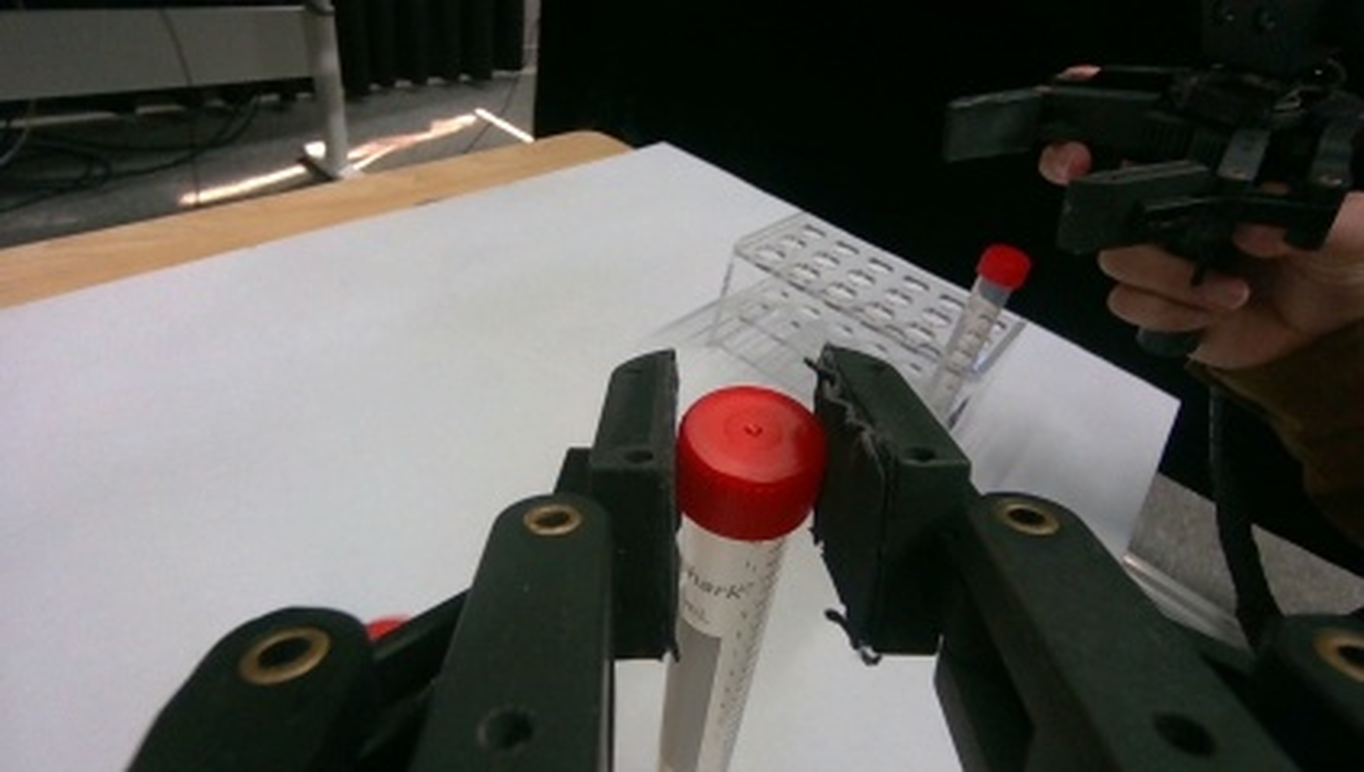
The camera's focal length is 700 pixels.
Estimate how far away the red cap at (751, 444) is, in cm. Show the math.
Actual span ≈ 2.0 cm
Endpoints: (751, 387), (751, 538)
Span in pixels = 538 - 387 = 151 px
Depth = focal length * actual span / span in pixels = 700 * 2.0 / 151 = 9.3 cm
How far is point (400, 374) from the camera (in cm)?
37.2
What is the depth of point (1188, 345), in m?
0.30
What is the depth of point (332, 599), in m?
0.27
